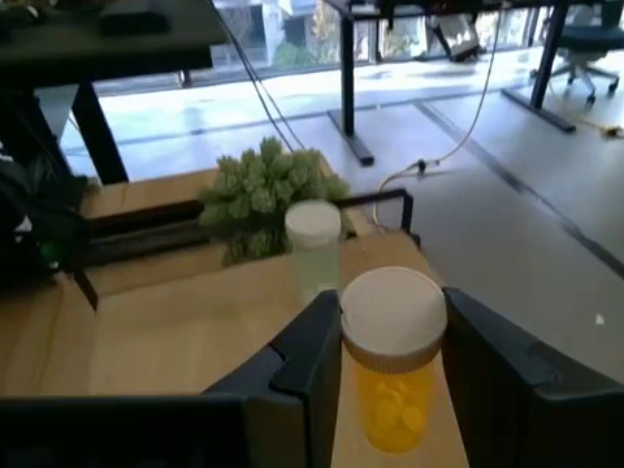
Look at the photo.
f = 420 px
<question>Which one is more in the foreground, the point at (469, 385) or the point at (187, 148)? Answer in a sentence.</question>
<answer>Comparing how far the point at (469, 385) and the point at (187, 148) are from the camera, the nearer is the point at (469, 385).</answer>
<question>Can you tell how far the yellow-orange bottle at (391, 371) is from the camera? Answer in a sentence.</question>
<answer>The yellow-orange bottle at (391, 371) lies at roughly 0.090 m from the camera.</answer>
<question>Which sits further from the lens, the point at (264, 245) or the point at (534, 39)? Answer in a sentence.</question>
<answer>Comparing the point at (264, 245) and the point at (534, 39), the more distant object is the point at (534, 39).</answer>
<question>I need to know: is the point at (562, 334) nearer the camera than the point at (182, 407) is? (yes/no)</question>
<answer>no</answer>
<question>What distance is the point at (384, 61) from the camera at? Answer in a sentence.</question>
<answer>The point at (384, 61) sits 3.508 m from the camera.</answer>
